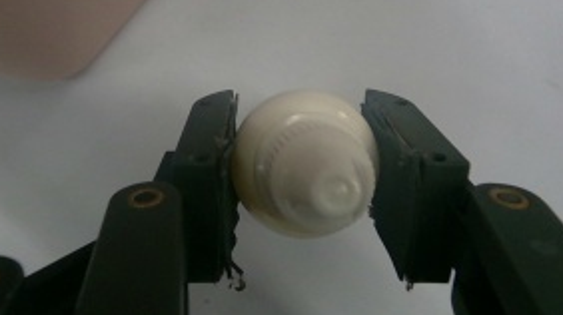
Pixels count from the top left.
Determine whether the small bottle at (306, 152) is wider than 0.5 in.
Yes
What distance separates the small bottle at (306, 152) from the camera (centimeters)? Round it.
Approximately 8 cm
